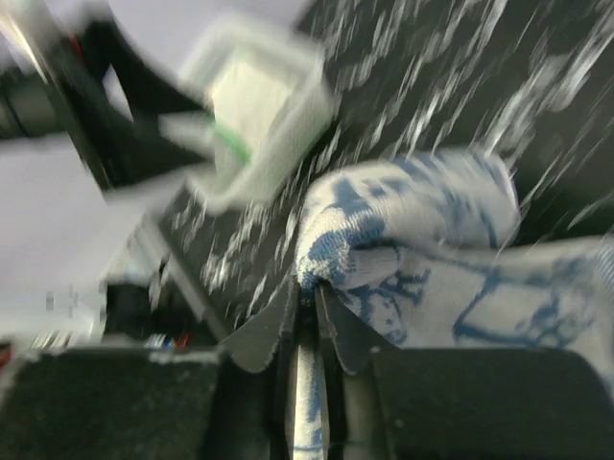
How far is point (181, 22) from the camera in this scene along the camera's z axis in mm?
682

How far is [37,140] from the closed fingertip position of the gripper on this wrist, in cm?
27.1

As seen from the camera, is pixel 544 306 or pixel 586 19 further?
pixel 586 19

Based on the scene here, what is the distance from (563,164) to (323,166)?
0.32 meters

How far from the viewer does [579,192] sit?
382 millimetres

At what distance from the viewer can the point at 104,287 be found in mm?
549

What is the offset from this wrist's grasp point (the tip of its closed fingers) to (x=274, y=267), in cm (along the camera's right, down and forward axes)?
(-5.4, 3.3, 43.4)

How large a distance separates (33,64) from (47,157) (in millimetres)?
511

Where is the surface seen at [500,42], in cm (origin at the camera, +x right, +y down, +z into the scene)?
(25.0, -25.3, 49.0)

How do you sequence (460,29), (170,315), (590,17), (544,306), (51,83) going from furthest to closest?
(170,315) → (460,29) → (590,17) → (544,306) → (51,83)

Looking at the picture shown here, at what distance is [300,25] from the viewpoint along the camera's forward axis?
75.5 centimetres

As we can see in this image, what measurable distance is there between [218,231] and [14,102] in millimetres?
428

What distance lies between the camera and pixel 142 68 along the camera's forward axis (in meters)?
0.34

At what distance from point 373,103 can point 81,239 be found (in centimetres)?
65.7

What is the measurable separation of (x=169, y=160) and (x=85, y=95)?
7.1 cm

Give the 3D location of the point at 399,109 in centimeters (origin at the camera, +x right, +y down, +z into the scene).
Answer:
(12.9, -18.2, 54.7)

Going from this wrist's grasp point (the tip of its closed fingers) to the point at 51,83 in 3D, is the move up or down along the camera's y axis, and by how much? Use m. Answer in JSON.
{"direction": "up", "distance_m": 0.124}

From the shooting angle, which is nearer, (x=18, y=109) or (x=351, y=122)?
(x=18, y=109)

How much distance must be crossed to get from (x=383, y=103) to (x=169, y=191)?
50.7 centimetres

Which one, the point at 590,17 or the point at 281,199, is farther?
the point at 281,199

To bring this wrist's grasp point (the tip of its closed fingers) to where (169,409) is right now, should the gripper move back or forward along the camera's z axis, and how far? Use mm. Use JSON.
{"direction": "back", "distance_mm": 111}

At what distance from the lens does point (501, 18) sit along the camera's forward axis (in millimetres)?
501

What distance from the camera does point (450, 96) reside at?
505 mm

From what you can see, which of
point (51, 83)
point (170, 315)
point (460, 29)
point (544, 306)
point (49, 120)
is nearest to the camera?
point (51, 83)

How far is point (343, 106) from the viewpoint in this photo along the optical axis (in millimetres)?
612

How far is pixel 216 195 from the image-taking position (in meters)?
0.57

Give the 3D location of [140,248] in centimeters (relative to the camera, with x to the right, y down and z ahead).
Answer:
(-37.1, 3.2, 81.6)
